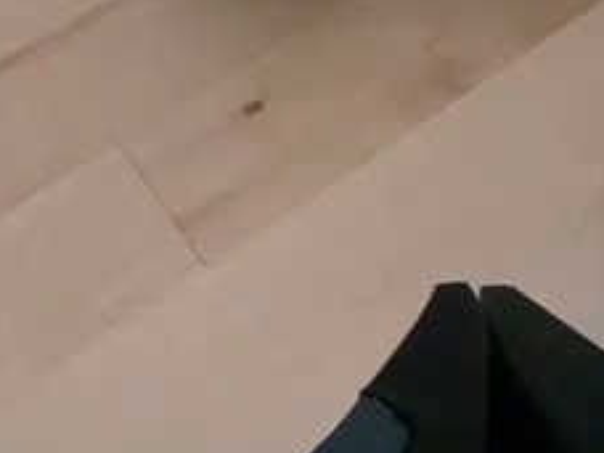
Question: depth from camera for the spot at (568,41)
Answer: 23.6 cm

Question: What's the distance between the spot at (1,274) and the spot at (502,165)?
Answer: 13.2 cm

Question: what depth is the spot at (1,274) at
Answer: 22.8 cm

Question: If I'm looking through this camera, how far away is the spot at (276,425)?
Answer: 20.0 cm

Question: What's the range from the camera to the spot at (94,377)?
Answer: 21.2 cm

